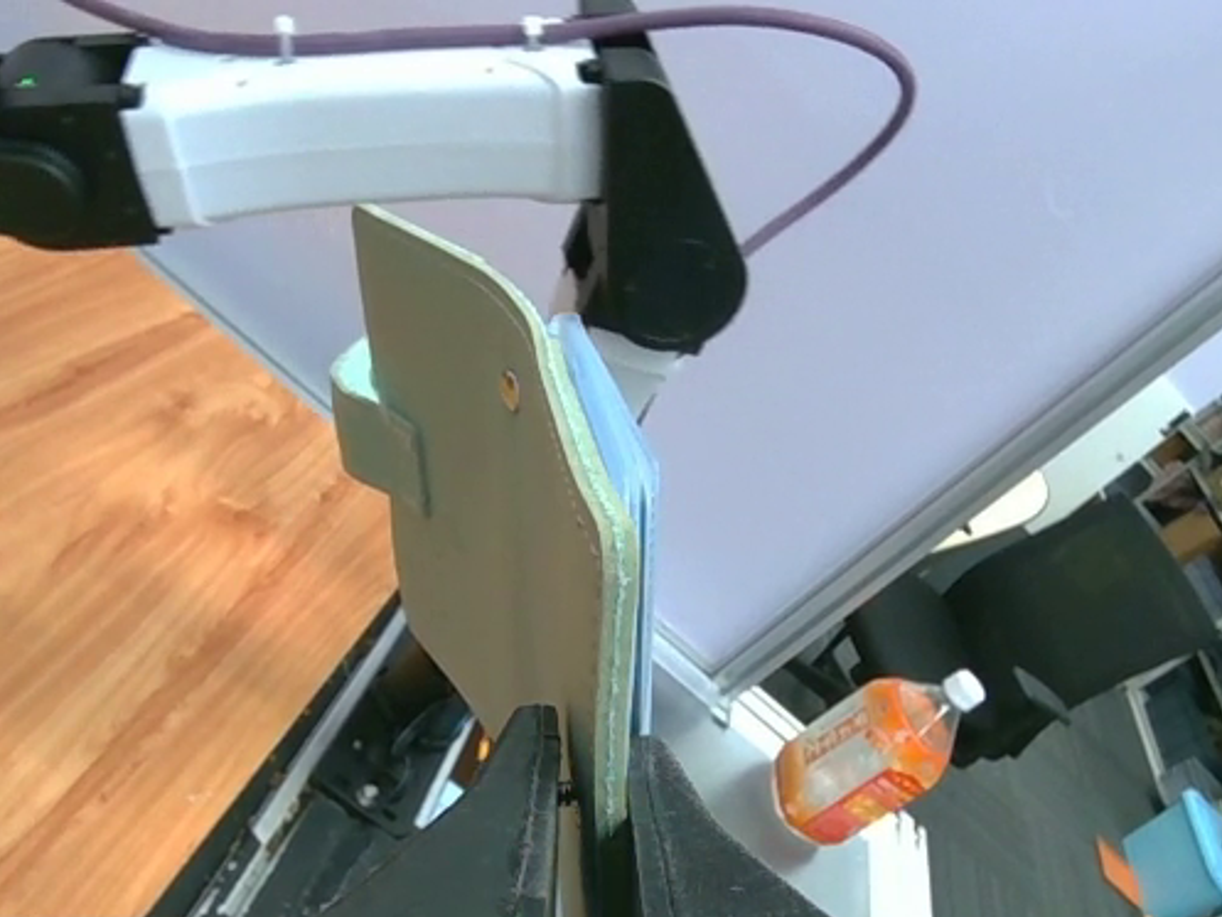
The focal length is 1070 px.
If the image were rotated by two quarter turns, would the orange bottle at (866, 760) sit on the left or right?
left
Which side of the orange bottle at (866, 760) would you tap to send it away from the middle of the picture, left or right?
left
